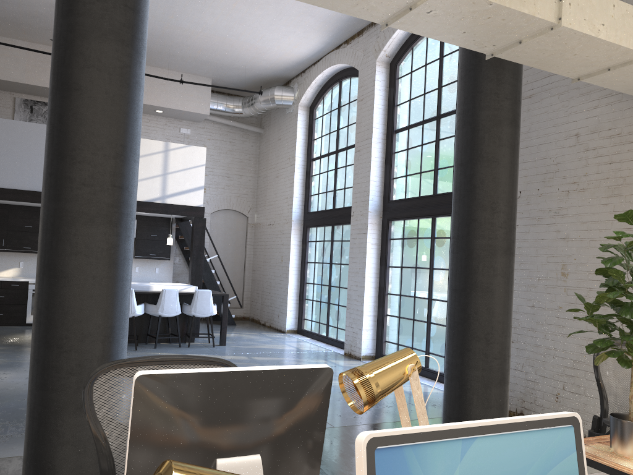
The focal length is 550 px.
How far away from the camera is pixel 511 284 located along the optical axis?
4469mm

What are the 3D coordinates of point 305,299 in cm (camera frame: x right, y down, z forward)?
(-23, 110, 1122)

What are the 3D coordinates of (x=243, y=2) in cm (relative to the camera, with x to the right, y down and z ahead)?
(-113, -375, 846)

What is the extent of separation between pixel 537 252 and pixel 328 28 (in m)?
5.57

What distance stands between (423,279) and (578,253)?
281cm

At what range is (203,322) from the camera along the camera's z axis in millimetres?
12400

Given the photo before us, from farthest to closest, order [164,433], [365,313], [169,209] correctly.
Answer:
[169,209] → [365,313] → [164,433]

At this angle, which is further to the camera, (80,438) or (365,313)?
(365,313)

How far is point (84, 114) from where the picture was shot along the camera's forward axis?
3.06 meters

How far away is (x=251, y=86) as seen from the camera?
41.1 ft

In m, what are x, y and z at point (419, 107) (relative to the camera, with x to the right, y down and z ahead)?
(1.52, -2.04, 8.11)

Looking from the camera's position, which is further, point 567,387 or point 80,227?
point 567,387

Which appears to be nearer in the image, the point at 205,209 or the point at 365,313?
the point at 365,313

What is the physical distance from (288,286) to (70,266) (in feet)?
27.3

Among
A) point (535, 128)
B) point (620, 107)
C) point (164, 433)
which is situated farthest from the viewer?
point (535, 128)

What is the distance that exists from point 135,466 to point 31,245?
10737 mm

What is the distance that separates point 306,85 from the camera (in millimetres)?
11063

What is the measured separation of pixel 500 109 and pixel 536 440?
3.89m

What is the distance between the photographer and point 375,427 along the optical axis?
198 inches

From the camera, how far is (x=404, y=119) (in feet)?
27.7

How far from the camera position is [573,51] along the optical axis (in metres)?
3.72

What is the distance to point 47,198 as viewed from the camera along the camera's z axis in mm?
3088

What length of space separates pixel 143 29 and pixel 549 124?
13.4 ft
